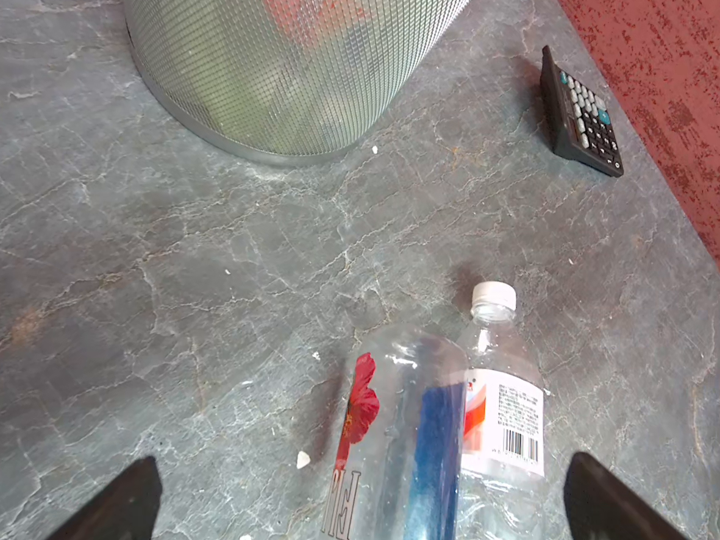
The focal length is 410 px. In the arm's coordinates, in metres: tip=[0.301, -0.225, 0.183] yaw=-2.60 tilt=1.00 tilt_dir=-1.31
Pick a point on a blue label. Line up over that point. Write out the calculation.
Blue label: pixel (429, 529)
Where the gripper would land: (236, 475)
Gap right in the picture ≈ 0.091 m
Gap up in the picture ≈ -0.024 m
Picture right, in the arm's axes = (cos(yaw), sin(yaw)) = (cos(-2.60), sin(-2.60)) = (-0.857, -0.516)
Picture up, in the arm's axes = (-sin(yaw), cos(yaw)) = (0.516, -0.857)
Move = gap right × picture right + gap up × picture up = 0.091 × (-0.857, -0.516) + (-0.024) × (0.516, -0.857) = (-0.090, -0.026) m
Target = tip + move = (0.301, -0.225) + (-0.090, -0.026) = (0.211, -0.251) m
Distance to move = √((-0.090)² + (-0.026)²) = 0.094 m
Lined up to begin with (within 0.02 m)? 0.094 ≥ 0.02, so no
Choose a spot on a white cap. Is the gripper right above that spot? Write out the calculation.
White cap: pixel (498, 294)
Where the gripper would land: (236, 475)
Gap right in the picture ≈ 0.170 m
Gap up in the picture ≈ 0.111 m
Picture right, in the arm's axes = (cos(yaw), sin(yaw)) = (cos(-2.60), sin(-2.60)) = (-0.857, -0.516)
Picture up, in the arm's axes = (-sin(yaw), cos(yaw)) = (0.516, -0.857)
Move = gap right × picture right + gap up × picture up = 0.170 × (-0.857, -0.516) + 0.111 × (0.516, -0.857) = (-0.088, -0.183) m
Target = tip + move = (0.301, -0.225) + (-0.088, -0.183) = (0.213, -0.408) m
Distance to move = √((-0.088)² + (-0.183)²) = 0.203 m
Lined up (within 0.02 m)? 0.203 ≥ 0.02, so no
